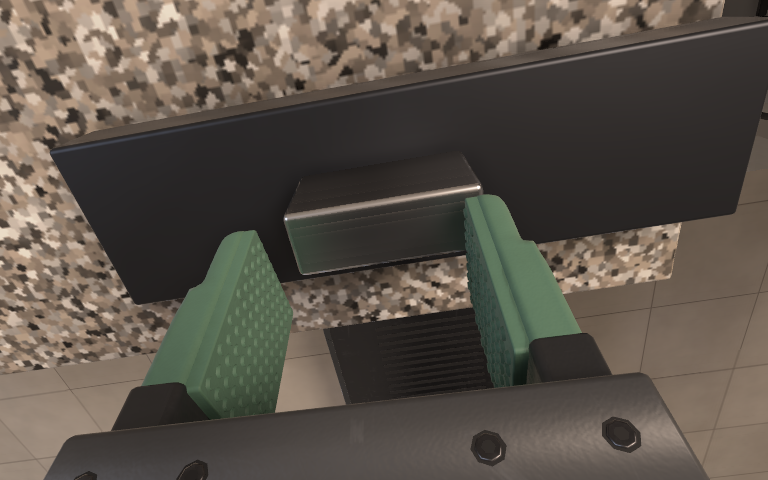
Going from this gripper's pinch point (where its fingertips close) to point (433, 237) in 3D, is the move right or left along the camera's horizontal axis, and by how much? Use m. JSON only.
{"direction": "right", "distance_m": 0.020}

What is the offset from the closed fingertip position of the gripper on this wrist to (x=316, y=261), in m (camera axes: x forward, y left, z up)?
(-0.001, 0.017, 0.000)

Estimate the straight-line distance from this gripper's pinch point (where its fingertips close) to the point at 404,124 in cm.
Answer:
5.0

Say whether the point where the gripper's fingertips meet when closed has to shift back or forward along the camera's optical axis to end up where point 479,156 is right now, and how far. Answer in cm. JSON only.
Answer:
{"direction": "forward", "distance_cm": 1.9}

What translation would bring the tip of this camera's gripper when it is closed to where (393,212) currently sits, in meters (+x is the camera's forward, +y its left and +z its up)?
(-0.009, -0.007, 0.015)

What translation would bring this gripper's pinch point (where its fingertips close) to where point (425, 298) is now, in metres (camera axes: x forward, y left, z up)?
(0.083, -0.026, -0.023)

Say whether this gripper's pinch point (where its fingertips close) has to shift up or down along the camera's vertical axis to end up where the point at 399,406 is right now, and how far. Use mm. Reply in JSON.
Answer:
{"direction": "down", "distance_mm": 19}

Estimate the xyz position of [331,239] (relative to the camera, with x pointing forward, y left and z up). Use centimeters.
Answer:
(12.6, 1.6, 0.0)

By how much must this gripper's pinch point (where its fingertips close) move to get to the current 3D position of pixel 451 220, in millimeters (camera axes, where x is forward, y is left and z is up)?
(-7, -25, 12)

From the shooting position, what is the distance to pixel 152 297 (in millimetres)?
177

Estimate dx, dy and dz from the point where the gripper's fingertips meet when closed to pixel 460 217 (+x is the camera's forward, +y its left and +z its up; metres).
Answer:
(-0.008, -0.027, 0.013)

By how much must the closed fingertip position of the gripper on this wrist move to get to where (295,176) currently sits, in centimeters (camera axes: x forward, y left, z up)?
(2.1, 2.8, 3.0)

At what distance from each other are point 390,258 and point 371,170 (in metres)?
0.034

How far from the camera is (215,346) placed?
0.295ft

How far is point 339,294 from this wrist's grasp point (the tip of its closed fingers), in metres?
0.085

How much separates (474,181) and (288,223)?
0.056 metres

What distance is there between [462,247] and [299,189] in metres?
0.058

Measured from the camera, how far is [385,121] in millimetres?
143

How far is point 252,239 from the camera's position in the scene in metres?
0.118

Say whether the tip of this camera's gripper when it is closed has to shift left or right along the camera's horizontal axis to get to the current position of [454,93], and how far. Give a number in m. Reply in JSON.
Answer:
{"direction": "right", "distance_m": 0.028}
